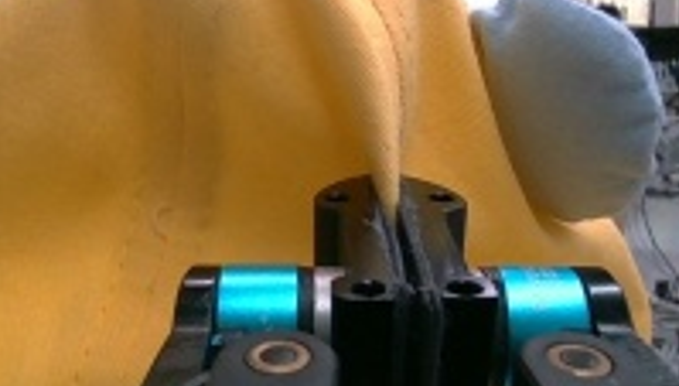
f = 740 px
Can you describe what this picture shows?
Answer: A black gripper with bright turquoise parts is pinching a fold of yellow-orange fabric, with a rounded pale blue-grey fabric piece at the upper right.
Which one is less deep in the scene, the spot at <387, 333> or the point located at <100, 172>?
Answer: The spot at <387, 333>
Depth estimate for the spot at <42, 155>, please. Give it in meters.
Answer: 0.135 m
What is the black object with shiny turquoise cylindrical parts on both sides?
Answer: It is a two-jawed gripper.
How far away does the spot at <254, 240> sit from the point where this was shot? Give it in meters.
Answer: 0.145 m
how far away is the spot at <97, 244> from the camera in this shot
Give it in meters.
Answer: 0.141 m
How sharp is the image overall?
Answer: It is rather soft and low in resolution, with little fine detail.
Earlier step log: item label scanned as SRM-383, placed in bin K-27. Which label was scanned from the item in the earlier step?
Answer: The scanned label was SRM-383.
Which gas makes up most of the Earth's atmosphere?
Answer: Nitrogen makes up most of the Earth's atmosphere.
